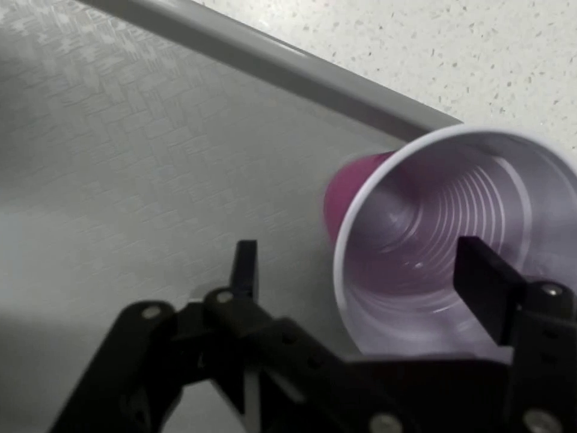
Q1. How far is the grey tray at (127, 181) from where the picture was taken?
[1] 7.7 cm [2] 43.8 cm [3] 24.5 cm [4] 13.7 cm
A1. 3

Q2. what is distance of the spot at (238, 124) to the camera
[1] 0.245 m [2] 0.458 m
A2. 1

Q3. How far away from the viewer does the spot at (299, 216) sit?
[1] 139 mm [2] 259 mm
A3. 2

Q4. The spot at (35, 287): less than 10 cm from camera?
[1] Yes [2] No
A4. 2

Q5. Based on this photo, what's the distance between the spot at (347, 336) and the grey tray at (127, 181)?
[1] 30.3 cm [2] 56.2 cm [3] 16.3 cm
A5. 3

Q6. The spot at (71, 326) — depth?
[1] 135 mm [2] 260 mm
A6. 2

